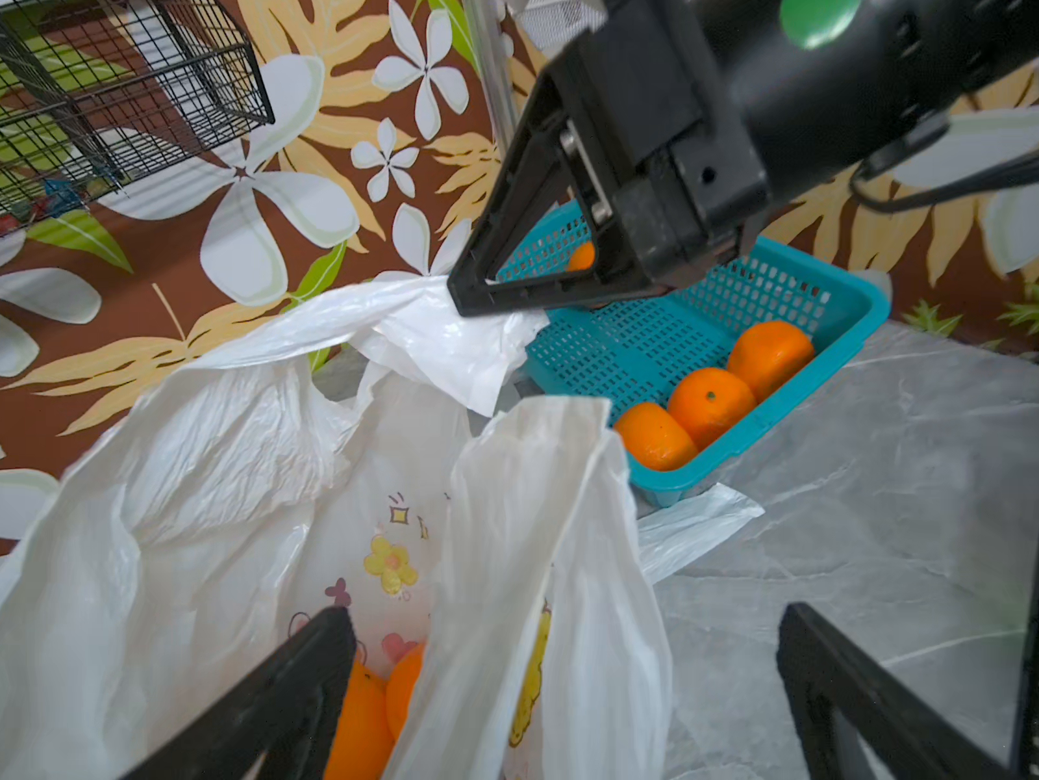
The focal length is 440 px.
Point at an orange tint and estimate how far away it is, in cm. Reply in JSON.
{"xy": [771, 353], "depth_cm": 37.7}
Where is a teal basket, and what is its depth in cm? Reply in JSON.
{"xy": [619, 350], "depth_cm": 50.3}
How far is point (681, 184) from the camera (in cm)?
9.1
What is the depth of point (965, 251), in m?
0.434
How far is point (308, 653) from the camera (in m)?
0.080
